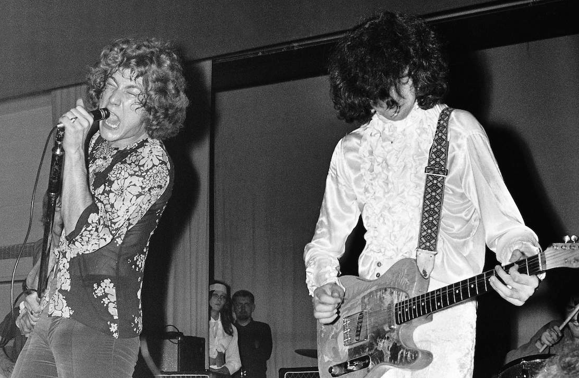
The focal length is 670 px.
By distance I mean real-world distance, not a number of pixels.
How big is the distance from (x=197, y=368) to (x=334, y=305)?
3.49 m

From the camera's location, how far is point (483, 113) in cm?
654

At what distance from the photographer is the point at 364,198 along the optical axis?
2434 mm

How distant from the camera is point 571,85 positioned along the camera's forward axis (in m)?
6.14

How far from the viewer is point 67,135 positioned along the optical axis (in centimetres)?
221

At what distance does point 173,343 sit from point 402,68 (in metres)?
3.57

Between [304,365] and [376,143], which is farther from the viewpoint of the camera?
[304,365]

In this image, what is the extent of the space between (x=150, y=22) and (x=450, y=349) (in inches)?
180

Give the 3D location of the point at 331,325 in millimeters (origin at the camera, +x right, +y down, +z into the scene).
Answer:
(151, 491, 2414)

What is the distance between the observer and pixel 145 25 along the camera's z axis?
5791 mm

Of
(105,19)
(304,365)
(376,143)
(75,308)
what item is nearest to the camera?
(75,308)

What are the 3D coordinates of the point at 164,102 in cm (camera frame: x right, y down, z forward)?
(-48, -33, 258)

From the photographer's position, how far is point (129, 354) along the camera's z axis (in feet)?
6.95

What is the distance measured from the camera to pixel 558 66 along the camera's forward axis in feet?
20.4

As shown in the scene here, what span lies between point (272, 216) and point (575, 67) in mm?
3500

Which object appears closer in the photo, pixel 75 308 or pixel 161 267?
pixel 75 308

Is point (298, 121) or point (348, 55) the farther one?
point (298, 121)

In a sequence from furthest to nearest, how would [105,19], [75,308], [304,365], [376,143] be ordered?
[304,365]
[105,19]
[376,143]
[75,308]

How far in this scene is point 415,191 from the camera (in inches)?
89.1

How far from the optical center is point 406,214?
7.35ft

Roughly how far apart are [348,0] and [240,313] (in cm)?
374

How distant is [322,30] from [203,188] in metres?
1.86

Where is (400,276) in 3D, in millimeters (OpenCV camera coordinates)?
(361, 284, 2178)
